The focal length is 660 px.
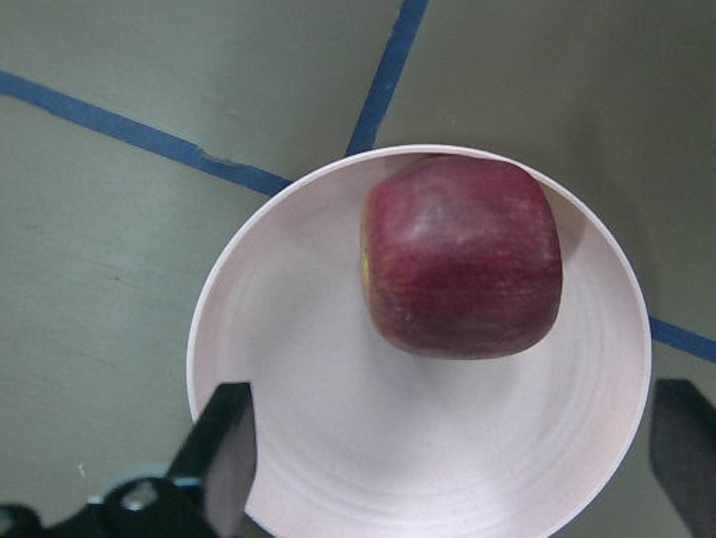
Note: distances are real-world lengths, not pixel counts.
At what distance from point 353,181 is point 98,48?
0.117 metres

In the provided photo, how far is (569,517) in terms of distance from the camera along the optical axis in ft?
0.981

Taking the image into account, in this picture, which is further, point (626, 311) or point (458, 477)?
point (458, 477)

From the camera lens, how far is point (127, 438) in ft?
1.051

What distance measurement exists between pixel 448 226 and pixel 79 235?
0.169 metres

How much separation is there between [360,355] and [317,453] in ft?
0.172

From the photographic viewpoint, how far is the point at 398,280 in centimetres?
22.1

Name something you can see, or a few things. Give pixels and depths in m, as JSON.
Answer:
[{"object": "apple", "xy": [462, 259], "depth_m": 0.213}]

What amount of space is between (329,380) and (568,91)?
16.5 cm

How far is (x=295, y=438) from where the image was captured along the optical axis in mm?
310

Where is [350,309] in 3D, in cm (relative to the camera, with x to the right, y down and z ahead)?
(-0.3, 1.8, 29.5)

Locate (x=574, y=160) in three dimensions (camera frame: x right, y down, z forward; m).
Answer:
(0.094, -0.047, 0.281)

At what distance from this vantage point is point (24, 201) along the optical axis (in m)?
0.290

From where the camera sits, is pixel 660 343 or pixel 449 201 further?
pixel 660 343

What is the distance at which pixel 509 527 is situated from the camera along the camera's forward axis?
311mm

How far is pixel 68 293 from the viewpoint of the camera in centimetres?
30.1

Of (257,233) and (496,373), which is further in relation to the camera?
(496,373)

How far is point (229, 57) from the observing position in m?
0.272
